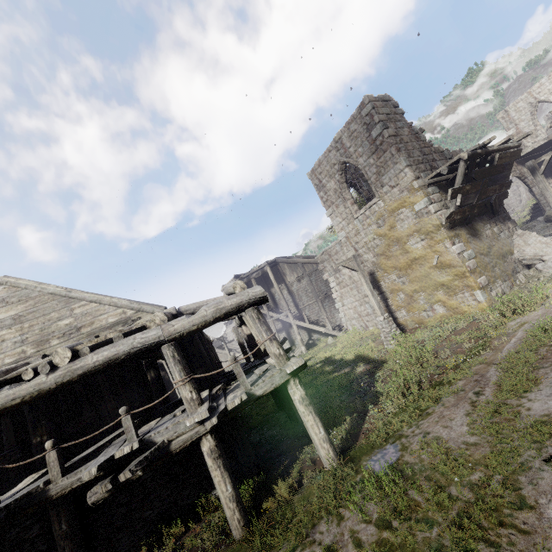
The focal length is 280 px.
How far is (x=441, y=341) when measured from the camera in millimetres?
11266

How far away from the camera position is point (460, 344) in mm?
10086

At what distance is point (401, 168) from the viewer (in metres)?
12.9

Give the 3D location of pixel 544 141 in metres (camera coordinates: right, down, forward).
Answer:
(21.75, -10.86, 22.34)

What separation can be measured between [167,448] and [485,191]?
635 inches

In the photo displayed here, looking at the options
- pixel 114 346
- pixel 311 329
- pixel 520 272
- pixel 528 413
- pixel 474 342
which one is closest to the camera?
pixel 528 413

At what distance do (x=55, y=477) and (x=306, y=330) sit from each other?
2478 cm

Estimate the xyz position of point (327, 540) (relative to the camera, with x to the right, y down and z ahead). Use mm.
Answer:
(866, 4464, 4660)

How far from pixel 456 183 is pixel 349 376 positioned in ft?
32.8

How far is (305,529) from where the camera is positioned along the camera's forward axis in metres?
5.09

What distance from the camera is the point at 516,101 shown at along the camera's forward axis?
26641 mm

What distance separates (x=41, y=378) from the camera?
6.41 m

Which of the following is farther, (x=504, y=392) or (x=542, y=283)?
(x=542, y=283)

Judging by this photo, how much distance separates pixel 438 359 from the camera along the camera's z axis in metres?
10.1

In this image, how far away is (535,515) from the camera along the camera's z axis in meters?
3.51

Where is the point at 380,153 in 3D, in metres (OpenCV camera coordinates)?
(5.16, -6.01, 13.59)

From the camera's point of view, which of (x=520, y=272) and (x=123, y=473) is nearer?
(x=123, y=473)

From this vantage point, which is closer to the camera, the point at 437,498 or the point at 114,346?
the point at 437,498

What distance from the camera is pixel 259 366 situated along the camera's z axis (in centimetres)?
916

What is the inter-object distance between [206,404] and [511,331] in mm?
9438

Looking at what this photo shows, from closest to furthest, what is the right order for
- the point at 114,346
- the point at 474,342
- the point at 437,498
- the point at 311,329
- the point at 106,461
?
the point at 437,498 → the point at 106,461 → the point at 114,346 → the point at 474,342 → the point at 311,329

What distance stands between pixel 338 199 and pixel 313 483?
47.3ft

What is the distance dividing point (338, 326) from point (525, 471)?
23508mm
